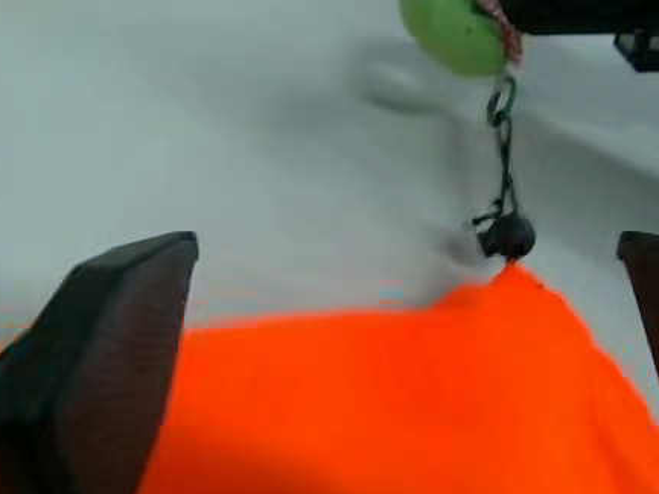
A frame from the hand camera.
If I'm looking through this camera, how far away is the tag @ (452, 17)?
around 24.0 cm
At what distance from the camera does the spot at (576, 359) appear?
around 19.0 cm
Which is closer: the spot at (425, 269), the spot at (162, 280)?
the spot at (162, 280)
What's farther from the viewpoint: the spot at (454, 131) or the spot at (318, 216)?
the spot at (454, 131)
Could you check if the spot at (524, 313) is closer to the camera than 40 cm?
yep
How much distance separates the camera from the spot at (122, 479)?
around 7.3 cm
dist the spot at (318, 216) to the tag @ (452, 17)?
around 10.1 cm
